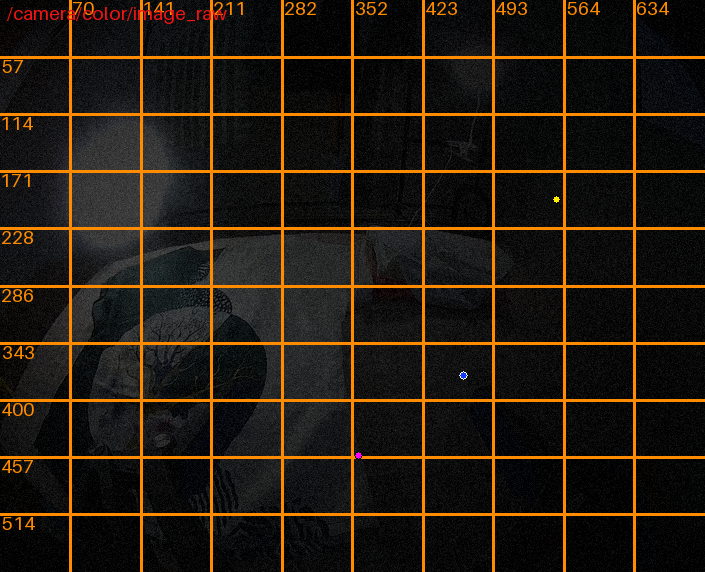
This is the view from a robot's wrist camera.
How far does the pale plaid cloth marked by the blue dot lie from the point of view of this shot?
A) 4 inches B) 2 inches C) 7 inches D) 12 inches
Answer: D) 12 inches
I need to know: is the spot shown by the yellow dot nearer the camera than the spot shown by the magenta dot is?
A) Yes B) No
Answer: B) No
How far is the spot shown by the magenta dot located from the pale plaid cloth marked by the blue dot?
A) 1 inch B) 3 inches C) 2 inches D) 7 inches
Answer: D) 7 inches
